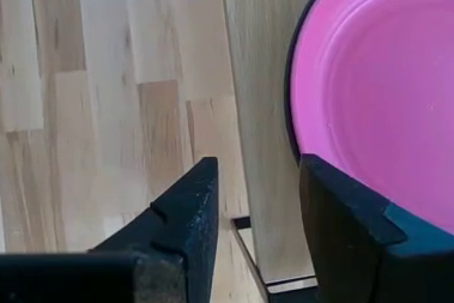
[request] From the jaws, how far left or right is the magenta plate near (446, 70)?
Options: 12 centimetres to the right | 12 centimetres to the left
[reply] 12 centimetres to the right
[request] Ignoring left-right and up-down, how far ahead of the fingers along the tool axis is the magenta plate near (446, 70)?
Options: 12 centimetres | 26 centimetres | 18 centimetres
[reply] 12 centimetres
